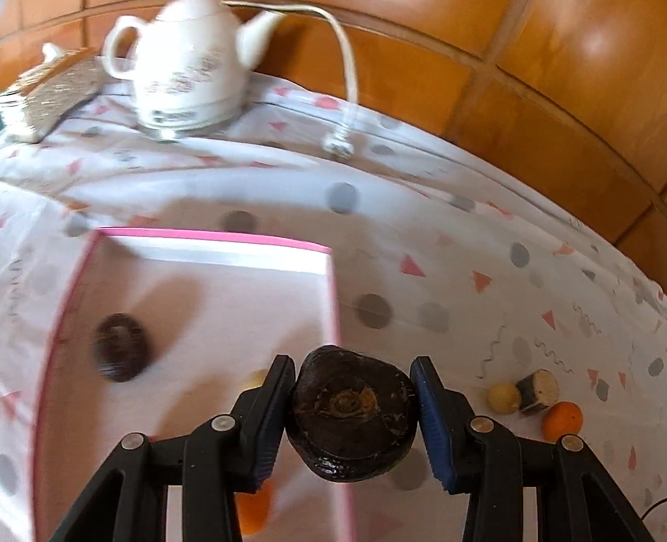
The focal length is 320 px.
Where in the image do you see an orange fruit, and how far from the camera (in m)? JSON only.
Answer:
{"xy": [254, 512], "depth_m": 0.111}

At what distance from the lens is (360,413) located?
0.088 metres

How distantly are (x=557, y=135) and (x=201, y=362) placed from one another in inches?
19.14

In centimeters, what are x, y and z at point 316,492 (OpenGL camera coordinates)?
(-1.2, -12.6, -14.8)

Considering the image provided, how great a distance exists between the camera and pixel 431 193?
31.1 centimetres

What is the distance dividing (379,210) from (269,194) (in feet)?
0.340

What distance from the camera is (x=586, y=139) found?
0.309 meters

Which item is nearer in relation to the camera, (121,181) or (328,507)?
(328,507)

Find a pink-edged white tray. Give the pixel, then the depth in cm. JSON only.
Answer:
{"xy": [215, 237], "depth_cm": 20.9}

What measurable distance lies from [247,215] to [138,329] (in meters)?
0.137

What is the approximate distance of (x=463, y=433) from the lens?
0.068 m

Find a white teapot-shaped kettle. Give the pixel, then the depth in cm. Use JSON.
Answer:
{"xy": [190, 67], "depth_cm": 25.3}

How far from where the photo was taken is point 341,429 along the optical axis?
0.085 m

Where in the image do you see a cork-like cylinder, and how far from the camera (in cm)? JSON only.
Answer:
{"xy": [538, 392], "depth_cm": 19.8}

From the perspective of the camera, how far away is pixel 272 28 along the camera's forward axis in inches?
10.89

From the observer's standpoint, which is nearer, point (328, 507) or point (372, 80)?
point (328, 507)

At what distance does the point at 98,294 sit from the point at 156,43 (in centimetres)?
26.3

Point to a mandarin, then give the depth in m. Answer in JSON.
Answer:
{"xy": [562, 421], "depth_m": 0.185}

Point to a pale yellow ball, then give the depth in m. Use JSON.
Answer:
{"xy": [503, 398], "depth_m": 0.197}

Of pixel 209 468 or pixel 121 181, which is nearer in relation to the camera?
pixel 209 468

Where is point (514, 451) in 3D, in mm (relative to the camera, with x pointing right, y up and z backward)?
(42, -43, -57)

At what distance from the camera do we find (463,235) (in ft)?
1.025

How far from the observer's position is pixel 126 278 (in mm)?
199
